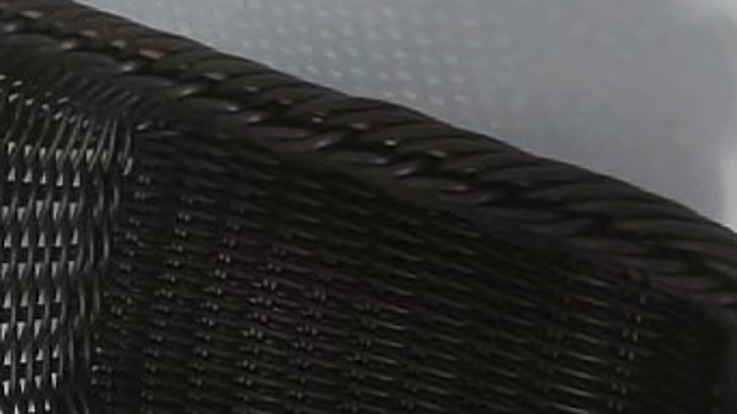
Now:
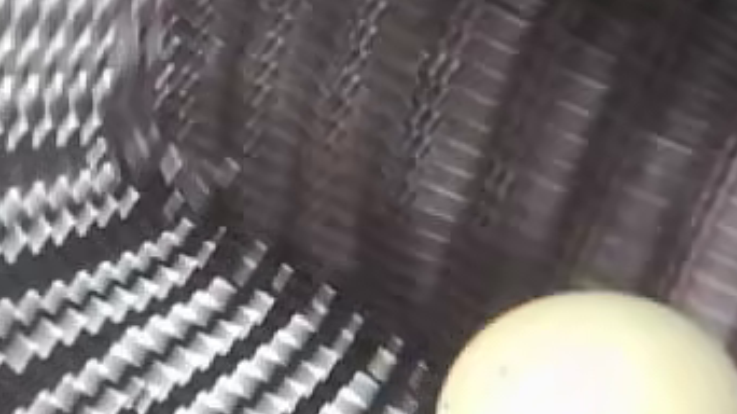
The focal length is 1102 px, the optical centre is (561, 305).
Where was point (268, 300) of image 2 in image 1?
out of view
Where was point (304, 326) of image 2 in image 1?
out of view
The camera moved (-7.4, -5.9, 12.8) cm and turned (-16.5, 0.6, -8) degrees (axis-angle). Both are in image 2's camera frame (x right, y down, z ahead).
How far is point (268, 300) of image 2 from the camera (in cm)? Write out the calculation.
Same point in image 1: out of view, so can't triangulate
Depth ≈ 24.1 cm
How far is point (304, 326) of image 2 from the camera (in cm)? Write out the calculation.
Same point in image 1: out of view, so can't triangulate
Depth ≈ 24.0 cm
